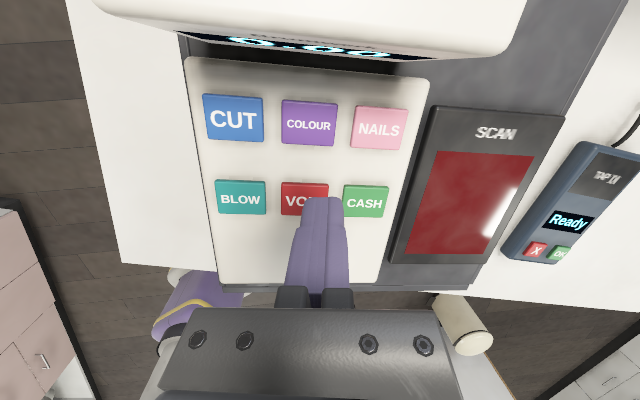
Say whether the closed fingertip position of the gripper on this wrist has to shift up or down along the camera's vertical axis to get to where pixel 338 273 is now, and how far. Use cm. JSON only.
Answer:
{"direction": "down", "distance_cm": 2.2}

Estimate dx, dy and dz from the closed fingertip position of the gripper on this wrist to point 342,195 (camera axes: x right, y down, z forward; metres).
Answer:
(0.019, -0.009, 0.098)

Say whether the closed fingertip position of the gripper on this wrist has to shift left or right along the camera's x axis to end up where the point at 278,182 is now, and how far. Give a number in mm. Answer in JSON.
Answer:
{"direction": "left", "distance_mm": 41}

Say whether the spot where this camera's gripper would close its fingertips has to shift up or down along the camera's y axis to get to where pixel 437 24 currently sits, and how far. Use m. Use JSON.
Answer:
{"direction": "up", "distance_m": 0.071}

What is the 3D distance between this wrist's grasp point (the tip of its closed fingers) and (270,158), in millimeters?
99

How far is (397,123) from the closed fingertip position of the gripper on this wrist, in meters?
0.112

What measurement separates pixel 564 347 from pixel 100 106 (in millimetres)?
3842

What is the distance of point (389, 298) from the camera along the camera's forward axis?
1.832 meters

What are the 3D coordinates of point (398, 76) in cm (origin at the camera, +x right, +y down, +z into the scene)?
(6.2, -9.8, 18.9)

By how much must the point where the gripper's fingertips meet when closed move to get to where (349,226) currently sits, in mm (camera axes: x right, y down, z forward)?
(29, 23, 121)

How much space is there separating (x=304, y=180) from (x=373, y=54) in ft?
0.379

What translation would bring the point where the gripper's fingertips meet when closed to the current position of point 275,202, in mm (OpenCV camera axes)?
(-45, -2, 100)

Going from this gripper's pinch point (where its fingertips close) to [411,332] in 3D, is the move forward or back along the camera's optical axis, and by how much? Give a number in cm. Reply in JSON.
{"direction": "back", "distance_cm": 7.0}

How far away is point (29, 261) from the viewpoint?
1245 millimetres

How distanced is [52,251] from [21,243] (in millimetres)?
218

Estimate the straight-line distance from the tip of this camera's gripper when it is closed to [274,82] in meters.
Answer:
0.112

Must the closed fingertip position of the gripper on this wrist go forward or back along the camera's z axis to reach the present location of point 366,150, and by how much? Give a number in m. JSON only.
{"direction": "forward", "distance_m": 0.082}

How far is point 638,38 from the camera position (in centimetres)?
30.1

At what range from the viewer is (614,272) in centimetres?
52.5

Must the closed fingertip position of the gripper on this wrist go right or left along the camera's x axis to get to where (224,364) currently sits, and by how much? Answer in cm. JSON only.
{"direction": "left", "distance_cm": 2.5}
